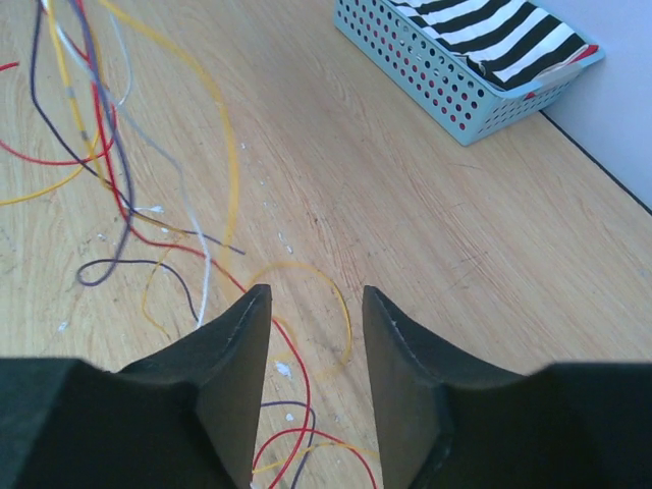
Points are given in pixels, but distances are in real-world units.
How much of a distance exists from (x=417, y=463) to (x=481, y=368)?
21 millimetres

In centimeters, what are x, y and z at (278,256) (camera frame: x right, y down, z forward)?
(-4.4, 0.8, 35.6)

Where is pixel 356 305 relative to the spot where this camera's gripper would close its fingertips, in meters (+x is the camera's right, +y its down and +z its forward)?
(0.030, 0.032, 0.194)

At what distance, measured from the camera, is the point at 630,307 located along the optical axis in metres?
0.385

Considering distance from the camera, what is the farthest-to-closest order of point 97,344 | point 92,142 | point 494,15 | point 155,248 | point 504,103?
point 494,15, point 504,103, point 92,142, point 155,248, point 97,344

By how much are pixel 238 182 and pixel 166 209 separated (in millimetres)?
72

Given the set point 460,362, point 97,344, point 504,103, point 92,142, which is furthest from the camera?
point 504,103

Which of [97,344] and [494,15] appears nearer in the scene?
[97,344]

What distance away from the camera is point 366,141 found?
1.475 ft

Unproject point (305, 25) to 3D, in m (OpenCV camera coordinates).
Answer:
(-0.032, -0.305, 0.549)

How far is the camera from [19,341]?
28.6cm

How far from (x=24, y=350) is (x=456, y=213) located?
0.390m

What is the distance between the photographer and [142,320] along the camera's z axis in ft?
1.009

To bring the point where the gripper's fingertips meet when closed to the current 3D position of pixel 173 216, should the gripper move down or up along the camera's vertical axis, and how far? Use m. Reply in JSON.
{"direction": "up", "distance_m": 0.045}

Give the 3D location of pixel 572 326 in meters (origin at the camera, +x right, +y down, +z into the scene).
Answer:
(0.224, 0.073, 0.364)

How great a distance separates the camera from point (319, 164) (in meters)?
0.420

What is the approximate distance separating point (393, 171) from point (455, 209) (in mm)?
77

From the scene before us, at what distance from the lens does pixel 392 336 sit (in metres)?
0.094

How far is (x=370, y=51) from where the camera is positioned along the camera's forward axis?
521mm

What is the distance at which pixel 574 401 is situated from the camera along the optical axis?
0.032 meters

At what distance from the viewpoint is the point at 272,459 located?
272 mm

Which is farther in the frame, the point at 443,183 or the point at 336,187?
the point at 443,183

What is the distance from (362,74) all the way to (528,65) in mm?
198

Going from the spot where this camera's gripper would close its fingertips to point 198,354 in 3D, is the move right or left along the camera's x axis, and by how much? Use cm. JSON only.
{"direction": "left", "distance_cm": 2.1}

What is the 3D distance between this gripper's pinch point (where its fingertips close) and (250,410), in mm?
55

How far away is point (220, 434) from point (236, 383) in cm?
1.3

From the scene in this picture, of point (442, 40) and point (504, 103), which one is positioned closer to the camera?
point (504, 103)
